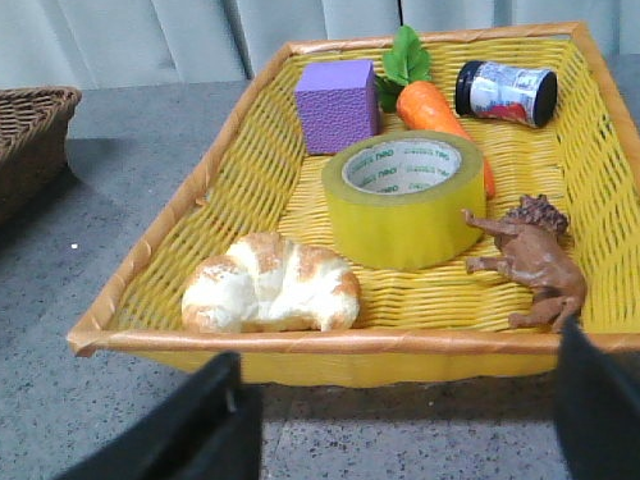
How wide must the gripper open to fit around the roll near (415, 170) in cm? 10.4 centimeters
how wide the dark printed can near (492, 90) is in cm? 4.4 centimeters
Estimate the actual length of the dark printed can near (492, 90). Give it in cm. 8.7 centimeters
